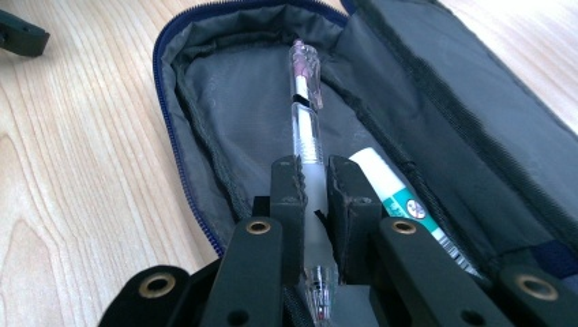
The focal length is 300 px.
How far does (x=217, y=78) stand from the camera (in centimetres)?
17.1

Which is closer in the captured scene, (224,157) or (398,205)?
(398,205)

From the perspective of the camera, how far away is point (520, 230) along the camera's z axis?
12.2 centimetres

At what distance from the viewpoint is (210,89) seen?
0.544ft

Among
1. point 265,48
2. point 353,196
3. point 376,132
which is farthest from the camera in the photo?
point 265,48

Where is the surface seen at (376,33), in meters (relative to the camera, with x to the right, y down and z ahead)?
(0.049, -0.072, 0.163)

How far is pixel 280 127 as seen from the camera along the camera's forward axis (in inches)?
6.67

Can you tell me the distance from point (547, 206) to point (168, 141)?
0.183 meters

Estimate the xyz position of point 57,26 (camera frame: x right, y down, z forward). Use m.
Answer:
(-0.169, -0.100, 0.215)

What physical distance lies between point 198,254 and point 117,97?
11.6cm

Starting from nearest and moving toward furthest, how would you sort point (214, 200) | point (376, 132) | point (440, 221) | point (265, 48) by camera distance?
point (214, 200), point (440, 221), point (376, 132), point (265, 48)

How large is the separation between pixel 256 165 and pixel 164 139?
64 millimetres

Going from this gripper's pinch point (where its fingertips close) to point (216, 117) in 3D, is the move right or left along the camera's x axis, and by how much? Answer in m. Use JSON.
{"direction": "left", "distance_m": 0.047}

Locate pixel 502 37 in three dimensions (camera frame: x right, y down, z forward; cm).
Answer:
(16.5, -9.7, 22.7)

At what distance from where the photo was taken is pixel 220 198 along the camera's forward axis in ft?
0.437

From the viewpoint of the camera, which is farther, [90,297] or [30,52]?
[30,52]

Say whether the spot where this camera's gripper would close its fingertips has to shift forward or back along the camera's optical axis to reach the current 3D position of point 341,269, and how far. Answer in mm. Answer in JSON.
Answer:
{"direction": "back", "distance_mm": 32}

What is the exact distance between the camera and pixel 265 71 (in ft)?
0.606

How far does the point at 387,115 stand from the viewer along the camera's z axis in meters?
0.168

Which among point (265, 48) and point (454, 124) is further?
point (265, 48)

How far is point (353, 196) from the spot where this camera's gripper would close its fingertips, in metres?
0.036

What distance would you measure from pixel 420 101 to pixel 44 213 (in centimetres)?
20.2

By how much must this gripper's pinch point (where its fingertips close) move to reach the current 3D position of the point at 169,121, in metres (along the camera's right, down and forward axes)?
(-0.060, -0.024, 0.016)

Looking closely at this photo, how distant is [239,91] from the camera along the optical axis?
0.564 ft

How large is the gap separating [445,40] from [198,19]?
14.4 cm

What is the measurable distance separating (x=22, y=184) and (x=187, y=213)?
9.2 cm

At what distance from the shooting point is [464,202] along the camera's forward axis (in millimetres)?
142
